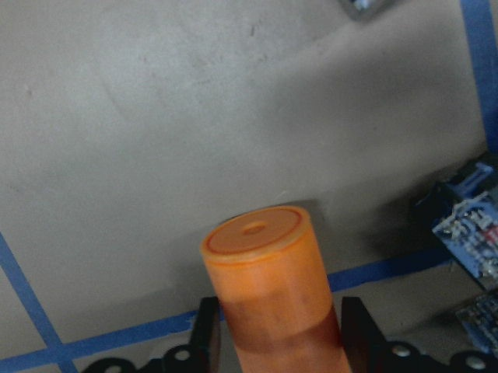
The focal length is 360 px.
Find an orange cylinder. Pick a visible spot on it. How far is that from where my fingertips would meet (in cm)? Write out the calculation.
Where the fingertips would meet: at (279, 317), depth ≈ 16.0 cm
Orange cylinder: at (261, 256), depth ≈ 12.3 cm
Ahead = object depth − fingertip depth = 12.3 − 16.0 = -3.7 cm
Right of the fingertips ≈ -0.9 cm
Down from the fingertips ≈ -3.4 cm
Distance = √(ahead² + right² + down²) = √((-3.7)² + (-0.9)² + (-3.4)²) = 5.1 cm
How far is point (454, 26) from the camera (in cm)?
13.9
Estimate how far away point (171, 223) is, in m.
0.171
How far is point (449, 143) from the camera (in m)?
0.152
